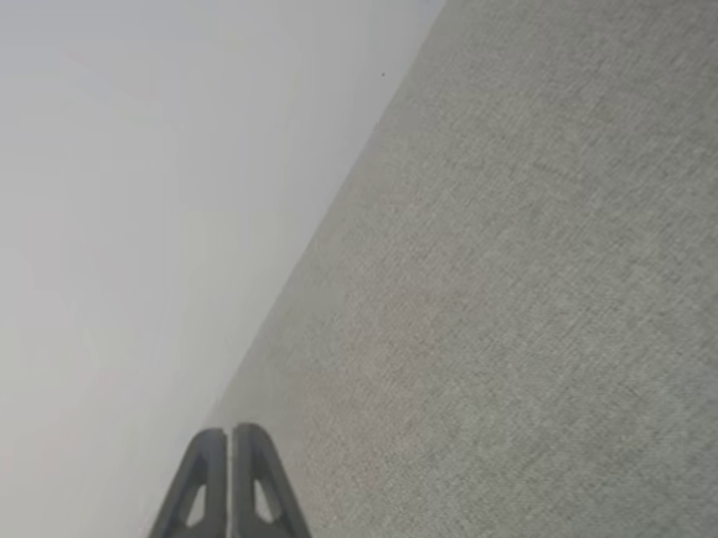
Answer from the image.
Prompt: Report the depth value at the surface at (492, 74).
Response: about 11.2 inches

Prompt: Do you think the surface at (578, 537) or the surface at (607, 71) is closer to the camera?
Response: the surface at (578, 537)

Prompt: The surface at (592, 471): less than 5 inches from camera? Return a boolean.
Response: false

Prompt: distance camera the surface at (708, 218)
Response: about 6.8 inches

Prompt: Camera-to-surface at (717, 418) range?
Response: about 5.9 inches

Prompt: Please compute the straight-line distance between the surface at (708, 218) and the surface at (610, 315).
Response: about 1.3 inches

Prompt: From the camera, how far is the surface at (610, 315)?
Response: about 7.2 inches

